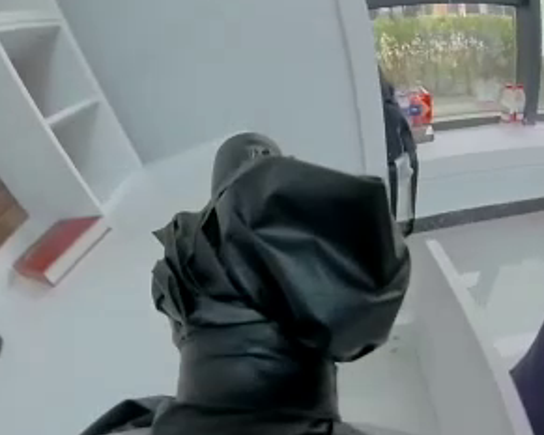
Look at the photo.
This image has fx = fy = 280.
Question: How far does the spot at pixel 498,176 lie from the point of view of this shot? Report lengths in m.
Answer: 1.217 meters.

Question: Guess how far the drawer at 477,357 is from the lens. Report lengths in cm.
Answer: 19.6 centimeters.

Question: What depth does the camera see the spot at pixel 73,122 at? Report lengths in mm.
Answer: 767 millimeters.

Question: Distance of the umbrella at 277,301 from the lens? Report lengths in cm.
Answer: 9.5 centimeters.

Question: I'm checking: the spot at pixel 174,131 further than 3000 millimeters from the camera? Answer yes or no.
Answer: No.

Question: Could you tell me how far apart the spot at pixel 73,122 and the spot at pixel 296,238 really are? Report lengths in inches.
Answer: 37.9 inches.

